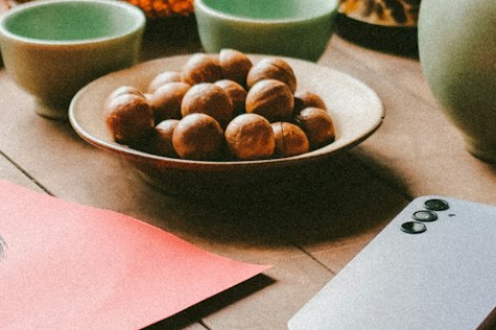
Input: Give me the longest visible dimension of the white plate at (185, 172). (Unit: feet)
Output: approximately 0.5 feet
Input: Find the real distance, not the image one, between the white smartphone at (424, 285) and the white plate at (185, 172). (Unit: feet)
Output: approximately 0.5 feet
